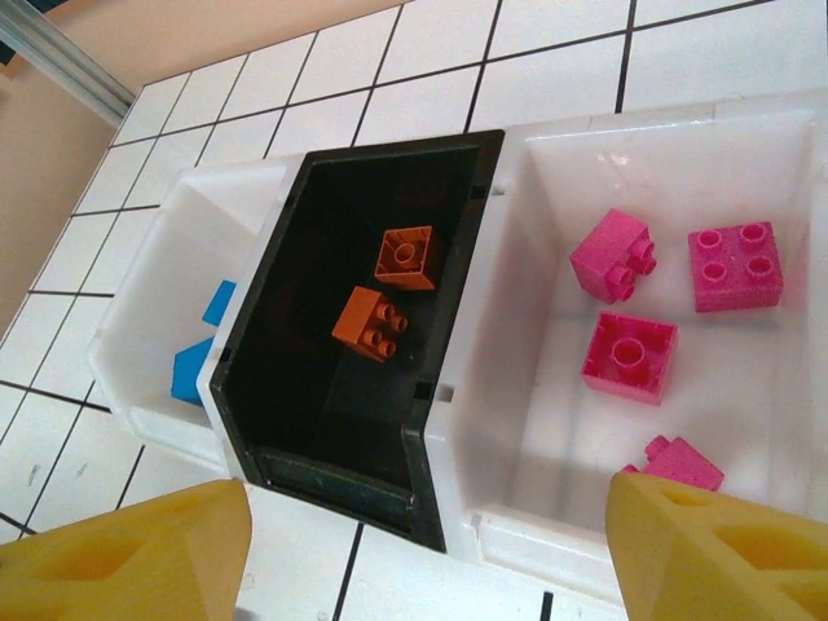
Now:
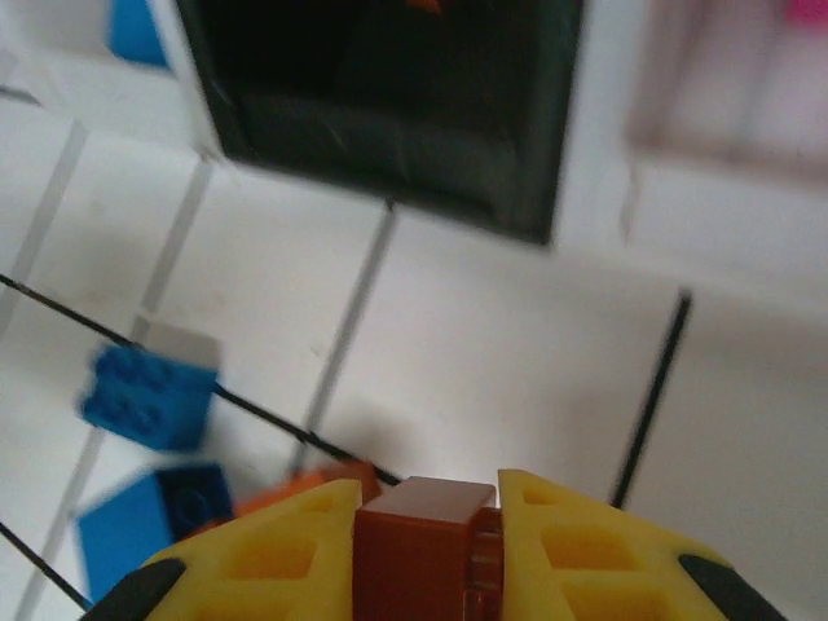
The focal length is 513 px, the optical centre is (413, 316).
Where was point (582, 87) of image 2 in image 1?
[435, 485]
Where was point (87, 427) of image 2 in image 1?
out of view
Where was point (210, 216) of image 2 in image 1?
hidden
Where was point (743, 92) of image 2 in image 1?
[561, 427]
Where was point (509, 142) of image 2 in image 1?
[411, 498]
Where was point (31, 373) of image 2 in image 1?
out of view
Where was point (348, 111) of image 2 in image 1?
[322, 468]
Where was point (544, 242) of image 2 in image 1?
[443, 551]
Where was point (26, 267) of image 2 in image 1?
hidden
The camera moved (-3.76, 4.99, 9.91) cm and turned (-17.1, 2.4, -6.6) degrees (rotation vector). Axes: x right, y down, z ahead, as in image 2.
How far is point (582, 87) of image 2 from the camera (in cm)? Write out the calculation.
Same point in image 1: (435, 485)
Lens distortion: small
With the camera's turn undone = (435, 485) rotated by (17.1, -2.4, 6.6) degrees = (403, 327)
Disparity in y = 327 - 87 = 240 px
Pixels from centre = 327 - 316 = 11 px
Depth = (focal length × move down - pixels from centre × move ahead) / disparity = (513 × 4.99 - 11 × 9.91) / 240 = (2559.87 - 109.01) / 240 = 2450.86 / 240 = 10.2 cm
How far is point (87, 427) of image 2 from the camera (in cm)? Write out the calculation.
Same point in image 1: out of view, so can't triangulate
Depth by eye ≈ 22.3 cm
